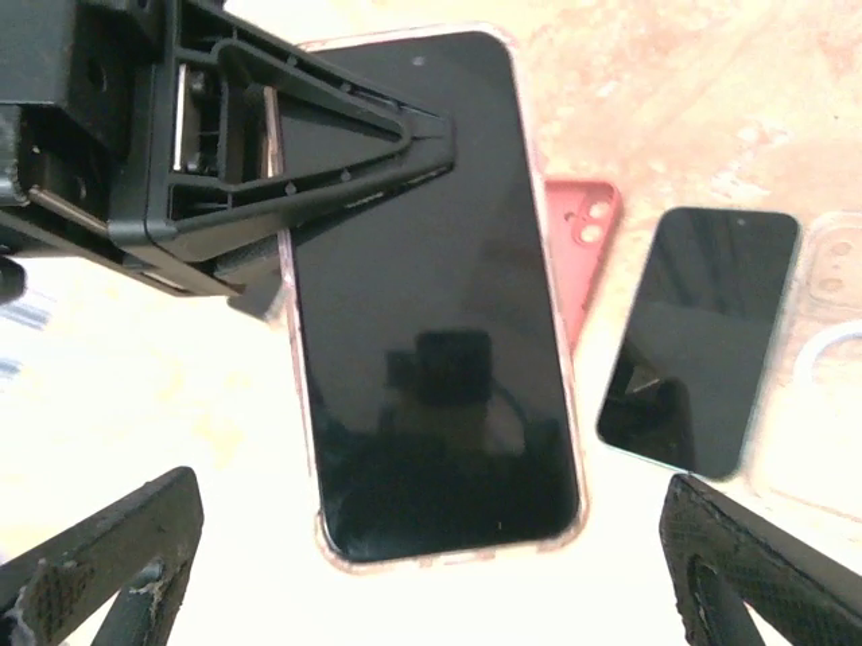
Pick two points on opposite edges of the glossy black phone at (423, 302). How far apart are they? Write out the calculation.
Real span ≈ 14.1 cm
Edges: (389, 42), (456, 550)
Span in pixels = √((456 - 389)² + (550 - 42)²) = 512 px
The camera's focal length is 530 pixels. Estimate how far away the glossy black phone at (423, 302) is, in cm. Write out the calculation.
Distance = focal length × real span / span in pixels = 530 × 14.1 / 512 = 14.6 cm
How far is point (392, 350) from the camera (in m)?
0.145
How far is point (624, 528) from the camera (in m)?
0.267
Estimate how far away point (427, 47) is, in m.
0.150
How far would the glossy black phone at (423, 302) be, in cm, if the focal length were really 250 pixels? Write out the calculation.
Distance = focal length × real span / span in pixels = 250 × 14.1 / 512 = 6.9 cm
